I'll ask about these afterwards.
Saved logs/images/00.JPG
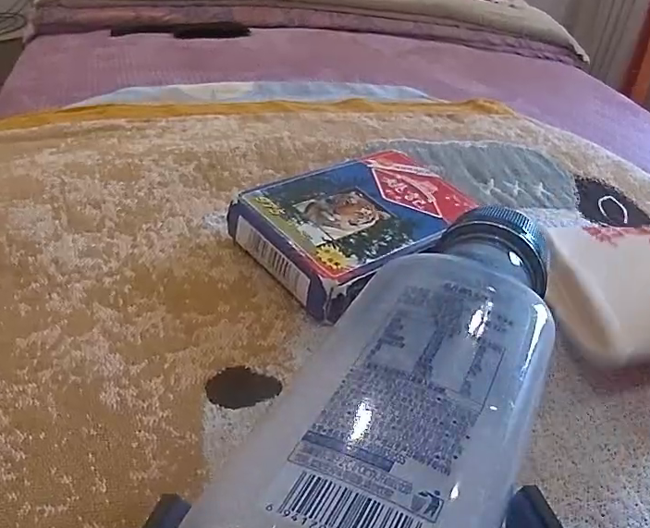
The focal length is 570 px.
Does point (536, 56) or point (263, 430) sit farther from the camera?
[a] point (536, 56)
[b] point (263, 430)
[a] point (536, 56)
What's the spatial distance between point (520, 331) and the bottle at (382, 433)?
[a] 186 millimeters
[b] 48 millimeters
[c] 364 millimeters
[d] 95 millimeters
[b] 48 millimeters
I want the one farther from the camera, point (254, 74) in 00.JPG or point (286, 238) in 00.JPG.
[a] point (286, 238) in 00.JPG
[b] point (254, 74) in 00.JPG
[b] point (254, 74) in 00.JPG
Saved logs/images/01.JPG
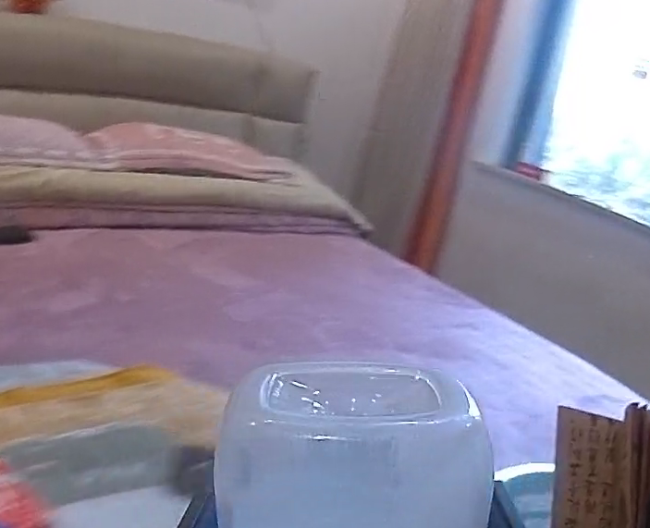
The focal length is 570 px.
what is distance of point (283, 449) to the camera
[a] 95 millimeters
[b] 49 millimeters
[a] 95 millimeters
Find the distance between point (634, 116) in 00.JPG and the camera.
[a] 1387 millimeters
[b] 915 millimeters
[a] 1387 millimeters
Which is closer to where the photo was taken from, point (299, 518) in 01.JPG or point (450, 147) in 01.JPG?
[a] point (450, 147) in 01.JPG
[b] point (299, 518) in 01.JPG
[b] point (299, 518) in 01.JPG
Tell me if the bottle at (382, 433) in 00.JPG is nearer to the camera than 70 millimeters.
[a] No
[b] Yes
[a] No
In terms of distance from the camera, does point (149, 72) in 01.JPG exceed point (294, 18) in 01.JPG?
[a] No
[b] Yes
[a] No
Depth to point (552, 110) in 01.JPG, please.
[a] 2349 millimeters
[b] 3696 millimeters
[a] 2349 millimeters
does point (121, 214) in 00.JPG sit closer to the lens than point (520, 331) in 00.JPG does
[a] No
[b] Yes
[a] No
